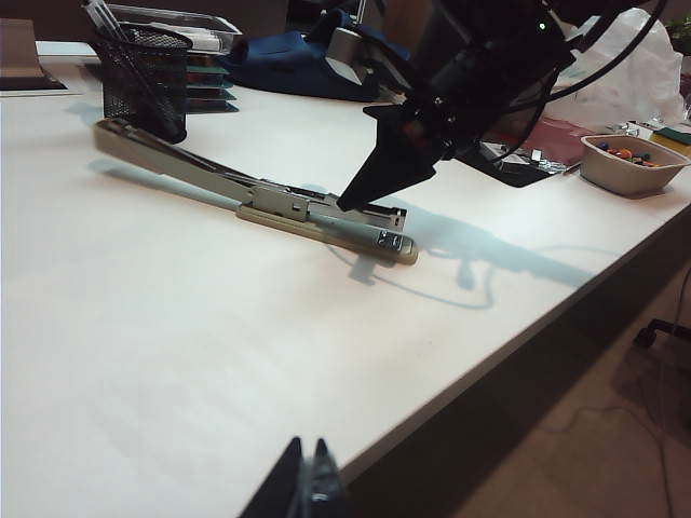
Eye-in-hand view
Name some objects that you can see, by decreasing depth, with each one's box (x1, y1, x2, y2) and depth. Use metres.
white plastic bag: [544, 9, 683, 132]; 0.923 m
blue fabric bag: [219, 10, 408, 101]; 0.742 m
beige plastic bowl: [580, 135, 691, 195]; 0.678 m
clear plastic tray: [108, 3, 242, 55]; 0.651 m
brown cardboard box: [0, 18, 43, 80]; 0.594 m
black mesh pen holder: [93, 24, 192, 144]; 0.483 m
beige long-arm stapler: [94, 119, 418, 264]; 0.432 m

